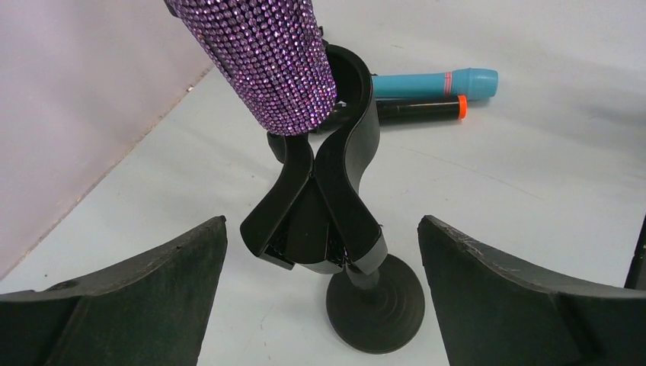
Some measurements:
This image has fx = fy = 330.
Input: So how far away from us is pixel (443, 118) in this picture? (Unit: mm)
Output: Somewhere near 466 mm.
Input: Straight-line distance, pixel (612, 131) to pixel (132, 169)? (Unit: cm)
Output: Straight line: 71.4 cm.
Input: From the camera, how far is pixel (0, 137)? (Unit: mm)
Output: I'd estimate 447 mm.
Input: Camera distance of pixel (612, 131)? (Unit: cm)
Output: Roughly 41.5 cm from the viewpoint.
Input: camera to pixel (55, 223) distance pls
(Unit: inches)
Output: That's 21.5 in.
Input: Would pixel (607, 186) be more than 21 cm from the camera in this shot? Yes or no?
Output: yes
